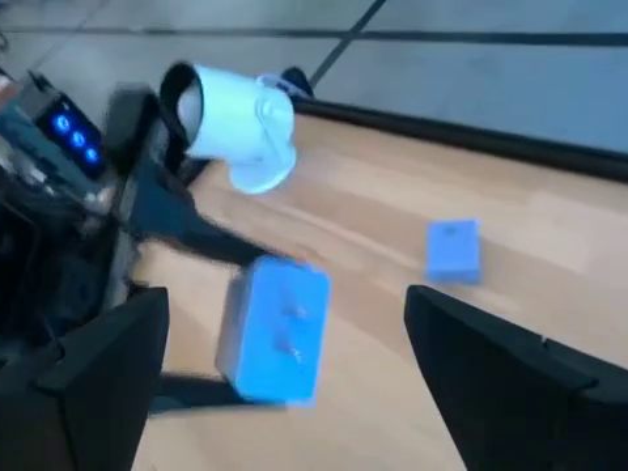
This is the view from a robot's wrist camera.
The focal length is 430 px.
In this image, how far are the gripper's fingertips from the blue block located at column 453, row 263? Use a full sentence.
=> The gap between the jaw tips and the blue block located at column 453, row 263 is about 327 millimetres.
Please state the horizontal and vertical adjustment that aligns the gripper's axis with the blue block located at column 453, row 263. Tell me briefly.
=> Move the gripper 172 millimetres right and 106 millimetres down.
